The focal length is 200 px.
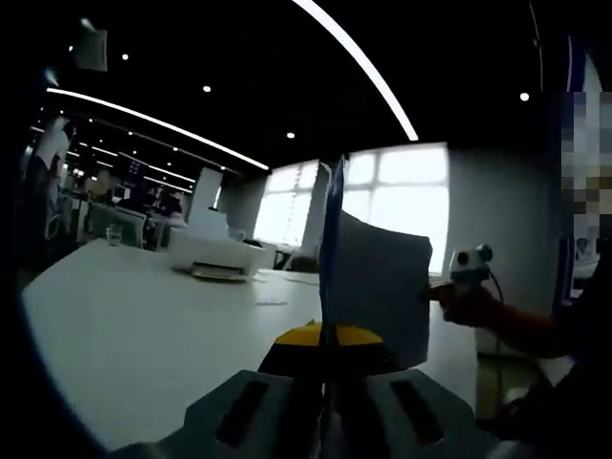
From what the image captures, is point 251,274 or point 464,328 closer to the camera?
point 464,328

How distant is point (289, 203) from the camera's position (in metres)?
4.108

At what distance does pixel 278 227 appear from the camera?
4156mm

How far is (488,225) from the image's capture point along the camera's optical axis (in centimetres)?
172.5

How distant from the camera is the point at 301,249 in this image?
3.533 m

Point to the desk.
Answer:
(143,325)

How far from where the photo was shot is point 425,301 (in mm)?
267

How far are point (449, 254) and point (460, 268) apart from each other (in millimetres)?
2105

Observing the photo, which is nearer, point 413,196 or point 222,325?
point 222,325

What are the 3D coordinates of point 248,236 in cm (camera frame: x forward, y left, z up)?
(486.8, 189.8, -15.2)

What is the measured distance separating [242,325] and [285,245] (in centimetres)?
353.1

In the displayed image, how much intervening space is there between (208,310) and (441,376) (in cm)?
50.0

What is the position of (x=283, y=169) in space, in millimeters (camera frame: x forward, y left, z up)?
(4581, 939, 1446)

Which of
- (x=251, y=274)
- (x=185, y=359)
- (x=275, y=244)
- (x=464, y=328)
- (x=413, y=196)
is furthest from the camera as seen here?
(x=275, y=244)

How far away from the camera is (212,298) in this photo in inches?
18.29

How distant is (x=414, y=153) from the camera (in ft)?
8.398

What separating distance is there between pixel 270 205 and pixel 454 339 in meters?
4.530

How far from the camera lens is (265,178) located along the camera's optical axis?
4.969 meters
